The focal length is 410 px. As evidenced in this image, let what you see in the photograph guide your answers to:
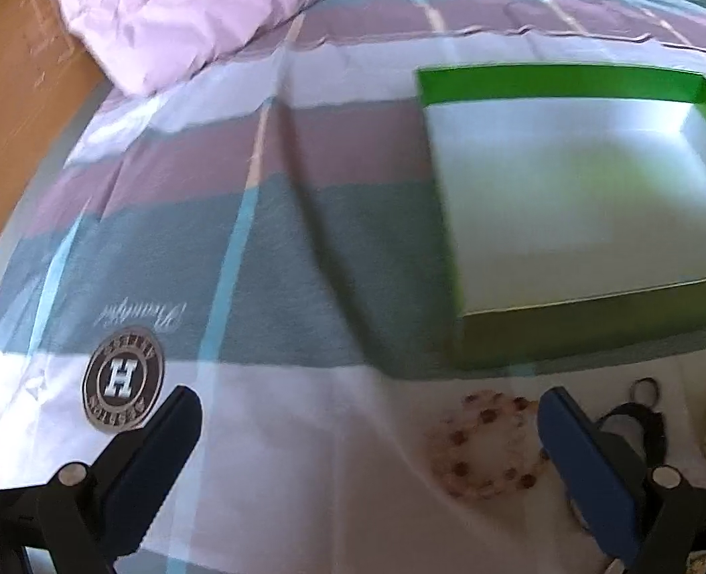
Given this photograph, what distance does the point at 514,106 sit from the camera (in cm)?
29.3

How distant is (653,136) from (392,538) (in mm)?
390

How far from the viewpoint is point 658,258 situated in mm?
235

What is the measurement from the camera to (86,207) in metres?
0.378

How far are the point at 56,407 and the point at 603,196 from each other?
46.5 centimetres

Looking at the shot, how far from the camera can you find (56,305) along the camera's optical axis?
31.6cm

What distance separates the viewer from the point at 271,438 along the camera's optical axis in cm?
22.8

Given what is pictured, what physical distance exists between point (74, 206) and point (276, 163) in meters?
0.260

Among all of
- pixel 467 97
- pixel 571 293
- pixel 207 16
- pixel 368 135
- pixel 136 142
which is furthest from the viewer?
pixel 207 16

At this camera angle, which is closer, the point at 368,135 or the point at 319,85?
the point at 368,135

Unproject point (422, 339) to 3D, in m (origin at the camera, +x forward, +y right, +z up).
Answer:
(0.244, 0.042, -0.031)

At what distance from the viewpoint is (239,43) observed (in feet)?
1.660

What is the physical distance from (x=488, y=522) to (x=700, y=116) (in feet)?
1.246

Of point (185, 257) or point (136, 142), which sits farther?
point (136, 142)

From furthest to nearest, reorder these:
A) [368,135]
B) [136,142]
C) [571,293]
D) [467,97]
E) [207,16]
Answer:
1. [207,16]
2. [136,142]
3. [368,135]
4. [467,97]
5. [571,293]

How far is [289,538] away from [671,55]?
26.54 inches

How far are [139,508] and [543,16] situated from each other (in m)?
0.657

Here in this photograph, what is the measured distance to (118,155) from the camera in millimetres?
412

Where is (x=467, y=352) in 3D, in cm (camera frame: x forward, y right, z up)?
(20.7, 5.9, -3.4)

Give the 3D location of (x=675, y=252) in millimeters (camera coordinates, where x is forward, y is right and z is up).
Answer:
(233, 235, 23)

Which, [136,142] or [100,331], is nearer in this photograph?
[100,331]

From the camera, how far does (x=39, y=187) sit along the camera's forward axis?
1.390 ft

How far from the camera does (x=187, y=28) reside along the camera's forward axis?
1.508 ft
